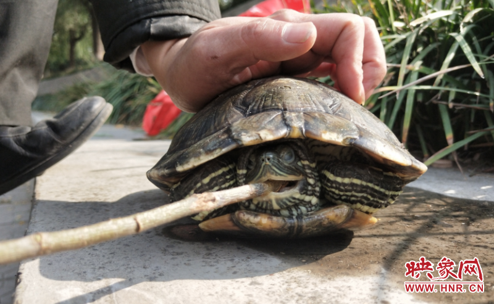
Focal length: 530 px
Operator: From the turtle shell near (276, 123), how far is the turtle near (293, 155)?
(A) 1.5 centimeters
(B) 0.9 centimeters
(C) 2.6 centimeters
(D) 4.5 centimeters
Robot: (C)
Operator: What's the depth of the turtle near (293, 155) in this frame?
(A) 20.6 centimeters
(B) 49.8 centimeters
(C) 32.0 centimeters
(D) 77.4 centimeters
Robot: (C)
